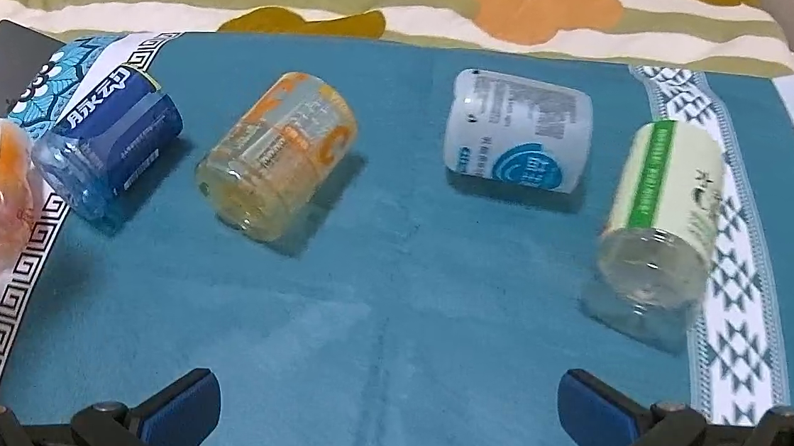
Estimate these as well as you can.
Seen from the camera, is the motion right or left when the hand shifts sideways from where the yellow-orange cup at (279, 154) is to where the blue cup at (116, 150) is? left
Scanning the picture left to right like English text, which would you reach first, the blue cup at (116, 150) or the yellow-orange cup at (279, 154)? the blue cup
